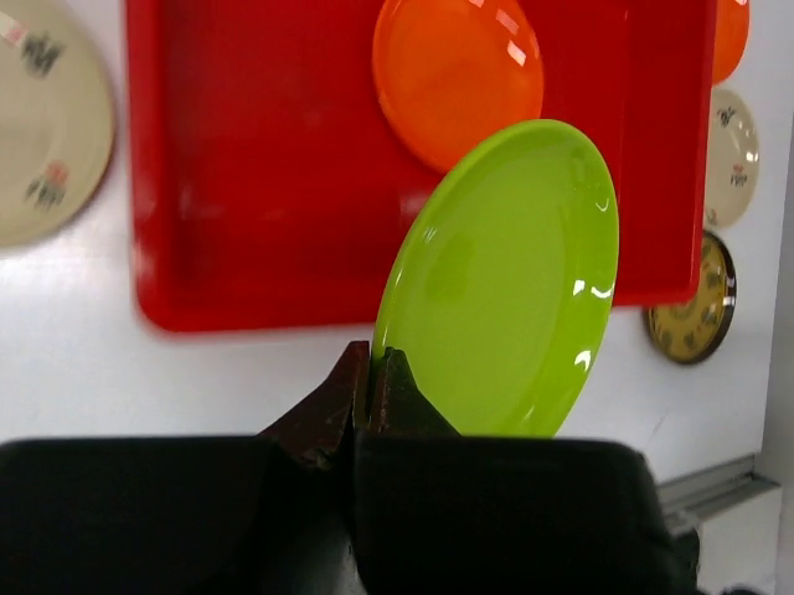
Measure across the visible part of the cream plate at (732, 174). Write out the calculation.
Actual size: about 14.3 cm
Opposite edges: (729, 224), (737, 95)
Size in pixels = sqrt((737 - 729)^2 + (224 - 95)^2) = 129 px
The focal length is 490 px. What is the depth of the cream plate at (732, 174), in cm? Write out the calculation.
Distance = focal length * actual size / size in pixels = 490 * 14.3 / 129 = 54.3 cm
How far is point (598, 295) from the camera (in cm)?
22.3
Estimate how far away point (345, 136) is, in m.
0.339
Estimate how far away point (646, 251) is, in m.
0.448
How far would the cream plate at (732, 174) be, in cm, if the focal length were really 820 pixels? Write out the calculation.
Distance = focal length * actual size / size in pixels = 820 * 14.3 / 129 = 90.9 cm
